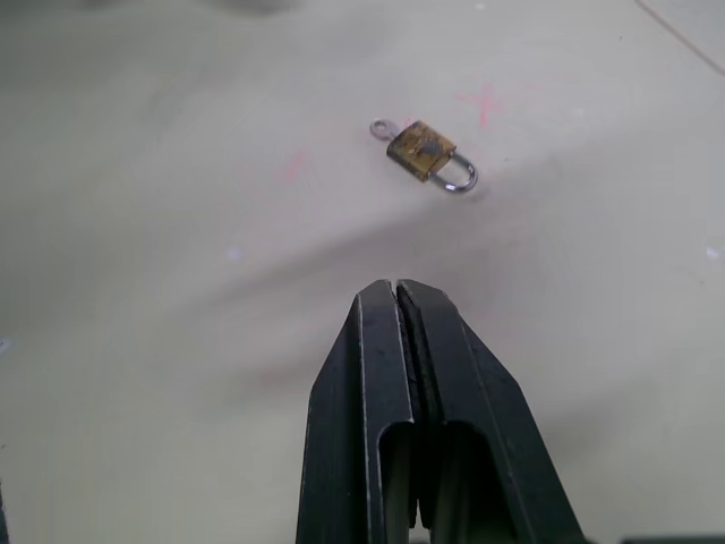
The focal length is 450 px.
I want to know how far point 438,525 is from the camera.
Close to 6.4 centimeters.
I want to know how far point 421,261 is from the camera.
Close to 18.3 centimeters.
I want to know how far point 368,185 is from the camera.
Close to 19.9 centimeters.
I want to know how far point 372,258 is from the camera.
Close to 18.2 centimeters.
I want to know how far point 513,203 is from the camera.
Close to 19.9 centimeters.
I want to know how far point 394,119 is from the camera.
Close to 21.8 centimeters.
